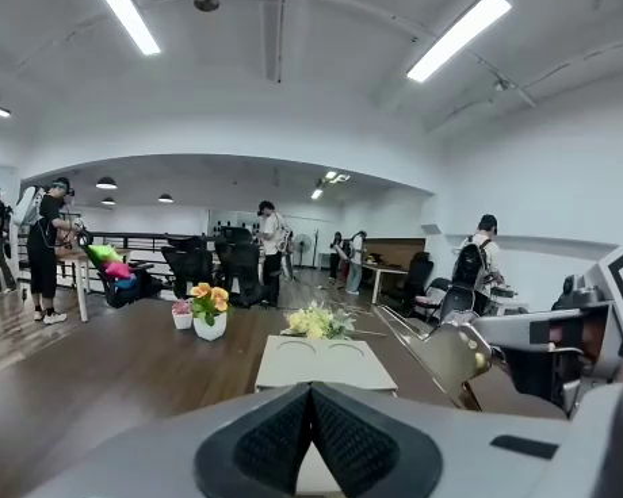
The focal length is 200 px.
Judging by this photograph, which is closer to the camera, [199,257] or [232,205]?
[199,257]

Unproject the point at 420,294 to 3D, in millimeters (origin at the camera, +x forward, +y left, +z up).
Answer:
(3008, -1758, -693)

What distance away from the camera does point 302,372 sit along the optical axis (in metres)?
0.312

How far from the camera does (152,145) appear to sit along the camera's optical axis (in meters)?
2.380

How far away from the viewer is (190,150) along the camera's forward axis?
248.6 cm

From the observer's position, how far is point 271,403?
6.8cm

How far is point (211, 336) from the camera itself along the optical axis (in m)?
0.456

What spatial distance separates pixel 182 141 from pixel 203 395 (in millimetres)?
3255

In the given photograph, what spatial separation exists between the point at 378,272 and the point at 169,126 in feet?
13.714

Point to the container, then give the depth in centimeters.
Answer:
(323,363), 34.9 centimeters

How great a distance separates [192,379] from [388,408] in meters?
0.391

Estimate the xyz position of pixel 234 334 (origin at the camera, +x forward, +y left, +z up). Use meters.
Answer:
(0.509, 0.213, -0.235)

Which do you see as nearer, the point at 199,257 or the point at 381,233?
the point at 199,257

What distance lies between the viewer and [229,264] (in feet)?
6.215

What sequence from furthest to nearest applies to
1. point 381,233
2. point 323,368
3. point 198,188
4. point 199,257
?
point 381,233 > point 198,188 > point 199,257 > point 323,368

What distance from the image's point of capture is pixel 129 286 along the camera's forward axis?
1.536 m

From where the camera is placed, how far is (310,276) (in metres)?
5.133

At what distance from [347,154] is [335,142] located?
0.787ft
